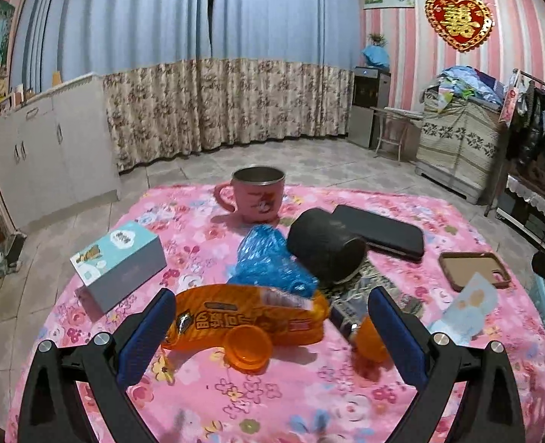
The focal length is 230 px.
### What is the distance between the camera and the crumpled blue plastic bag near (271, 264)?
0.21 m

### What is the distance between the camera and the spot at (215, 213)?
0.38 m

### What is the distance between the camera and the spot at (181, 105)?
1.86 m

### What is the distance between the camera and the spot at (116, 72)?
1.37 m

